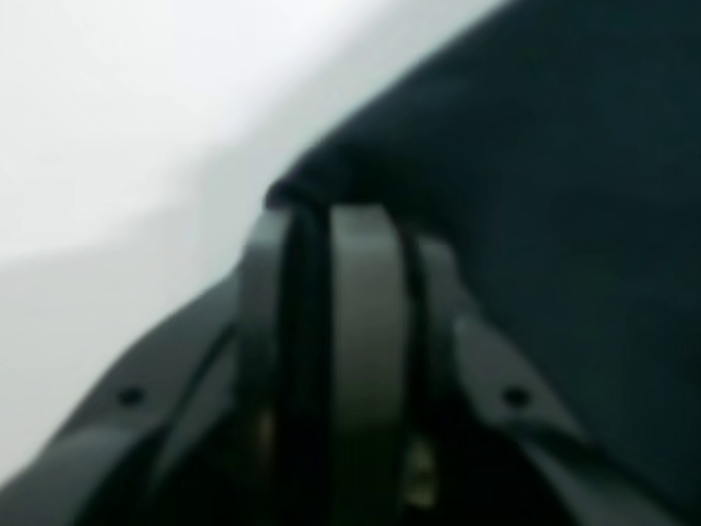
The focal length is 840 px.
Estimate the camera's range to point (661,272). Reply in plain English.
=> Roughly 5.1 in from the viewpoint.
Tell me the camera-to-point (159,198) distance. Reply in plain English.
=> That's 5.3 in.
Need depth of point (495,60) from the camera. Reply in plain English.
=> I'd estimate 4.9 in.
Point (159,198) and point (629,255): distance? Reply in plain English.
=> Roughly 2.9 in in a straight line.
